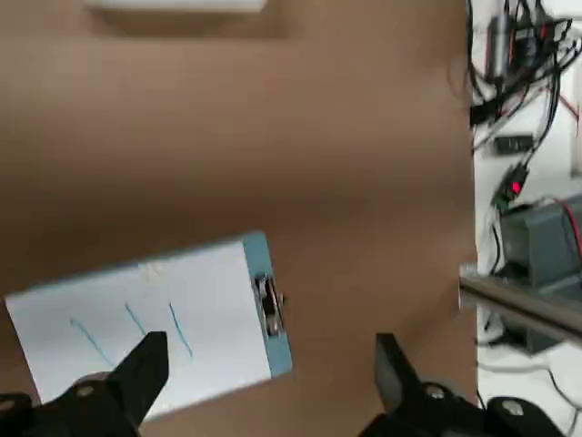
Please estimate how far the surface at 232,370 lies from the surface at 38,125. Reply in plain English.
In the real scene, the surface at 232,370 and the surface at 38,125 are separated by 41.1 cm, point to point.
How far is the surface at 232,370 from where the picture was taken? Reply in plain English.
The surface at 232,370 appears at a camera distance of 51.7 cm.
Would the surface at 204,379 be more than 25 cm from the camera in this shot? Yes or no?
yes
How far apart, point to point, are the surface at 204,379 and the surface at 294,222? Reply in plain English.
Straight-line distance, the surface at 204,379 to the surface at 294,222: 26.1 cm.
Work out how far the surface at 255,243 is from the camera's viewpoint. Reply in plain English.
From the viewpoint of this photo, the surface at 255,243 is 50.7 cm away.
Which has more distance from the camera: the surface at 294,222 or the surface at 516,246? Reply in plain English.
Between the surface at 516,246 and the surface at 294,222, the one lying at greater depth is the surface at 516,246.
